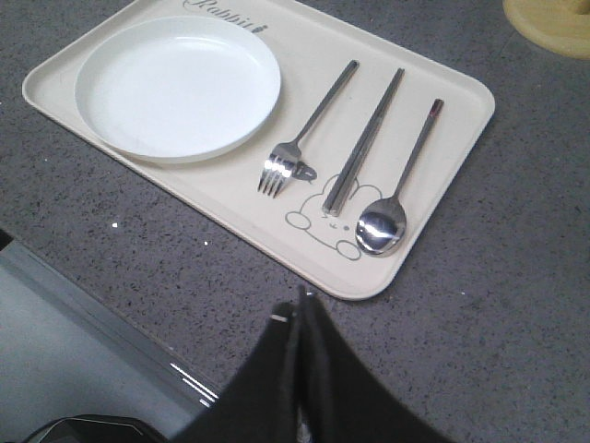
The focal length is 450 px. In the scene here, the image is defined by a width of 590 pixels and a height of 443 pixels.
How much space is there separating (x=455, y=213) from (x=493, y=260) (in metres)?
0.047

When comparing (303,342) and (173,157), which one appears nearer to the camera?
(303,342)

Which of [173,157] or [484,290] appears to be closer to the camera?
[484,290]

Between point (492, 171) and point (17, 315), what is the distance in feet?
3.887

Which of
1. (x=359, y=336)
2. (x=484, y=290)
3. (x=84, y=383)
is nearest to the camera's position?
(x=359, y=336)

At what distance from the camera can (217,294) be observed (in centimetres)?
32.9

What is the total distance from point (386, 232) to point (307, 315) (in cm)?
25.6

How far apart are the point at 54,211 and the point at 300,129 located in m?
0.215

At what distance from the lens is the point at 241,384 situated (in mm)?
77

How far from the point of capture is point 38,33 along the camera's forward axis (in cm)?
47.0

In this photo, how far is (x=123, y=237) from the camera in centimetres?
35.0

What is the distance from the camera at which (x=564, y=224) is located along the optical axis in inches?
14.51

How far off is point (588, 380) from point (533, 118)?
0.239 meters

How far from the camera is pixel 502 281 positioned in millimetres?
340

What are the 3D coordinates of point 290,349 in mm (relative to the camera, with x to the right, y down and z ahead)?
(0, 27, 88)

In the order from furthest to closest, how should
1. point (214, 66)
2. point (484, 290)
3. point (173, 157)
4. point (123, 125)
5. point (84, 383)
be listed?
point (84, 383) → point (214, 66) → point (123, 125) → point (173, 157) → point (484, 290)

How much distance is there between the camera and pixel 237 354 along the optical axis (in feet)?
1.005

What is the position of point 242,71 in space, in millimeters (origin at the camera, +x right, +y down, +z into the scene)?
(-48, -136, 444)

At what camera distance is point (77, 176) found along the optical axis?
0.378 metres

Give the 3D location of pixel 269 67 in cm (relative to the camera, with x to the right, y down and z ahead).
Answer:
(-2.1, -13.6, 43.4)

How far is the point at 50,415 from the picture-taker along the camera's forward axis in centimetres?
103.9

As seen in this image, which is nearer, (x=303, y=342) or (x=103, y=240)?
(x=303, y=342)

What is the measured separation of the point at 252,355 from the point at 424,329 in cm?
25.9
